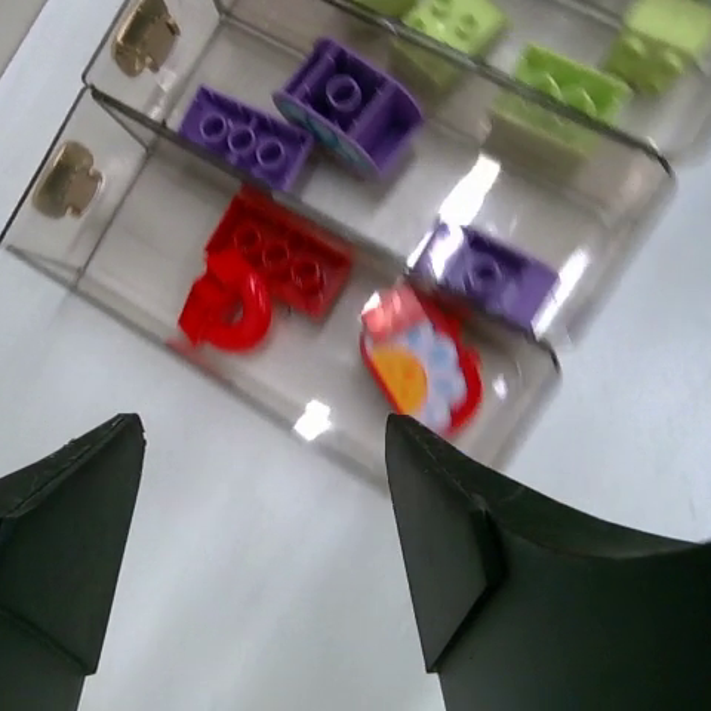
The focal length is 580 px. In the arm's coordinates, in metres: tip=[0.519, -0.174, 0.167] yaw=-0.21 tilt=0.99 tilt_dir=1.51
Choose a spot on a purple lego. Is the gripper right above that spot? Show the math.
Purple lego: at (356, 107)
Where the gripper would land: (336, 419)
Offset right in the image ≈ 0.018 m
Offset up in the image ≈ 0.134 m
Image right, in the arm's axes = (cos(yaw), sin(yaw)) = (cos(-0.21), sin(-0.21)) = (0.978, -0.208)
Image up, in the arm's axes = (-sin(yaw), cos(yaw)) = (0.208, 0.978)
Move = offset right * image right + offset up * image up = 0.018 * (0.978, -0.208) + 0.134 * (0.208, 0.978) = (0.045, 0.127) m
New position = tip + move = (0.519, -0.174) + (0.045, 0.127) = (0.564, -0.047) m
Distance to move = sqrt(0.045^2 + 0.127^2) = 0.135 m
Lined up (within 0.02 m)? 0.135 >= 0.02, so no
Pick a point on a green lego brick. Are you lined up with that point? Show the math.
Green lego brick: at (668, 33)
Where the gripper would land: (336, 419)
Offset right in the image ≈ 0.142 m
Offset up in the image ≈ 0.154 m
Image right, in the arm's axes = (cos(yaw), sin(yaw)) = (cos(-0.21), sin(-0.21)) = (0.978, -0.208)
Image up, in the arm's axes = (-sin(yaw), cos(yaw)) = (0.208, 0.978)
Move = offset right * image right + offset up * image up = 0.142 * (0.978, -0.208) + 0.154 * (0.208, 0.978) = (0.171, 0.121) m
New position = tip + move = (0.519, -0.174) + (0.171, 0.121) = (0.690, -0.053) m
Distance to move = sqrt(0.171^2 + 0.121^2) = 0.209 m
Lined up (within 0.02 m)? 0.209 >= 0.02, so no
